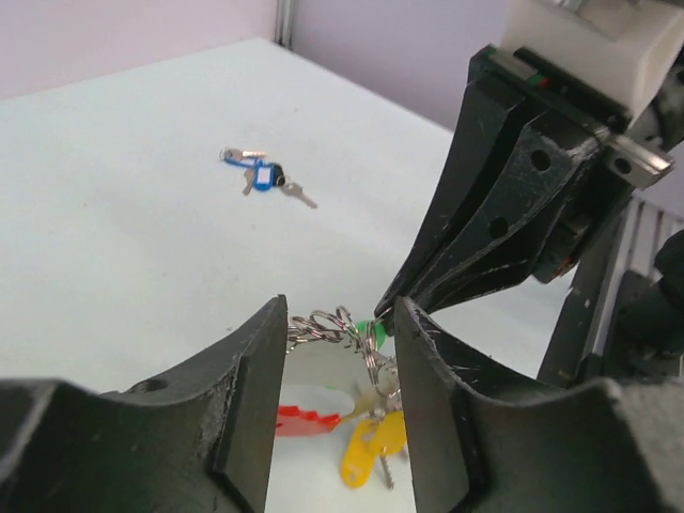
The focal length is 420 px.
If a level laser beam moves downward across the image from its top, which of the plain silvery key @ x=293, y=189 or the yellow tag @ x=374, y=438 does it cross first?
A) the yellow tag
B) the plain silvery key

B

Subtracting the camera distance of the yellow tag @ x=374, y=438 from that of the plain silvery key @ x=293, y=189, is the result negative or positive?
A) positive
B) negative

A

